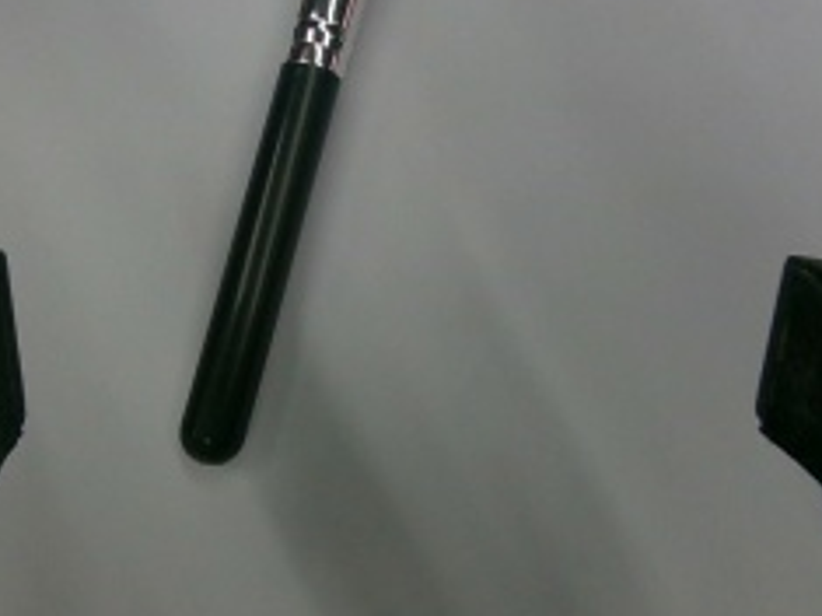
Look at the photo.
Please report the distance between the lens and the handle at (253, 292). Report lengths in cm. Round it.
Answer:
The handle at (253, 292) sits about 14 cm away.
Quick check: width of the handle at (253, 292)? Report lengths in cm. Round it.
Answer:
It's about 1 cm across.
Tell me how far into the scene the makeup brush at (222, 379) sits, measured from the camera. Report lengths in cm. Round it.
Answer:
Maybe 13 cm.
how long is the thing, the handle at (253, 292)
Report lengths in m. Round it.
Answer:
It measures roughly 0.07 m.
